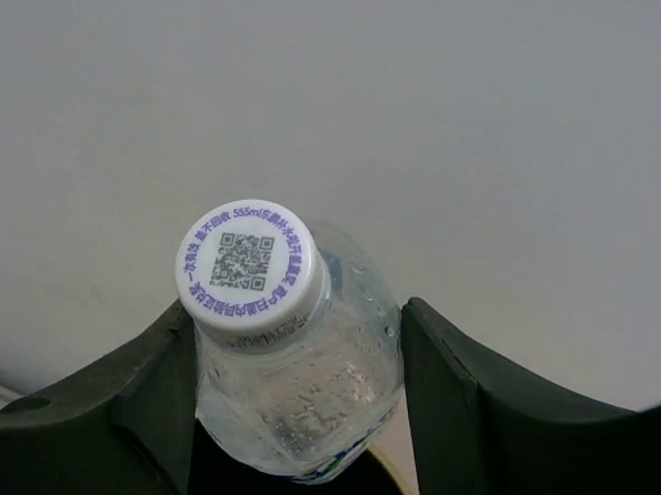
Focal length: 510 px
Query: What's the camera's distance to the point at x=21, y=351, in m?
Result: approx. 0.701m
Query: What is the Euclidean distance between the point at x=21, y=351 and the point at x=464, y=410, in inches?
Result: approx. 30.6in
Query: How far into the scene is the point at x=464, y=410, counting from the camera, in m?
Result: approx. 0.088m
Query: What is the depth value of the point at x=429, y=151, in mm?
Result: approx. 372mm
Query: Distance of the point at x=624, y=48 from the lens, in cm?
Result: approx. 30.3cm
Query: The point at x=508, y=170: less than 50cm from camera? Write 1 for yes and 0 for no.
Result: 1
